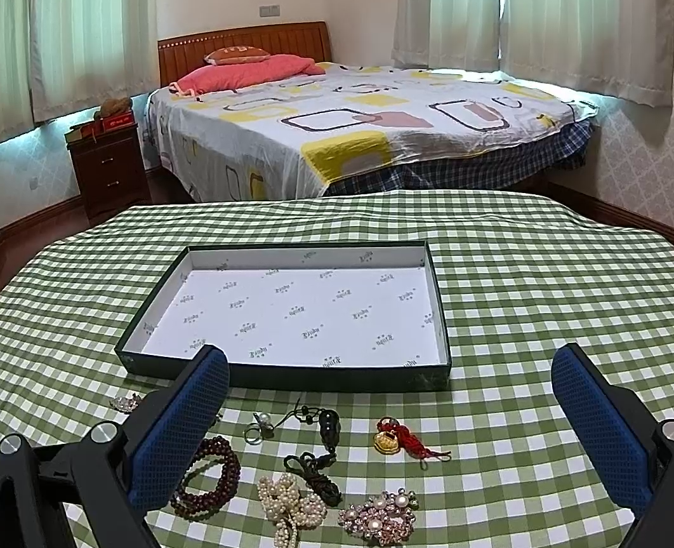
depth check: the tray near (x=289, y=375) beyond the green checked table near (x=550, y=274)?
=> no
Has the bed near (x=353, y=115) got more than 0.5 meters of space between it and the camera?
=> yes
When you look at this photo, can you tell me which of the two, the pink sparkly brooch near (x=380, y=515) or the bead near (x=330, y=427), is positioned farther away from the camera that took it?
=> the bead
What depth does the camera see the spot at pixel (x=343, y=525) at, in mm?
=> 239 millimeters
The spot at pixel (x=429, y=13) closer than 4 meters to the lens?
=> yes
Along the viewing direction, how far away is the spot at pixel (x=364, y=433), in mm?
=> 307 millimeters
